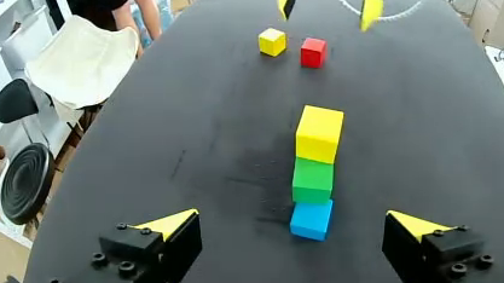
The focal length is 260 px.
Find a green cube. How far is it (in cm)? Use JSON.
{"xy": [312, 177], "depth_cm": 19.3}
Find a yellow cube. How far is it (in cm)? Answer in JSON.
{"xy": [318, 133], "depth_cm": 18.2}
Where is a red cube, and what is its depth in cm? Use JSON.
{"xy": [316, 48], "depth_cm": 35.1}
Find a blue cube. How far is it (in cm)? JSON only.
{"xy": [310, 221], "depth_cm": 19.7}
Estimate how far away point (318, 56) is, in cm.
35.4
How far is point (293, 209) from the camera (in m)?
0.235
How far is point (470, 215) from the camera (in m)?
0.215
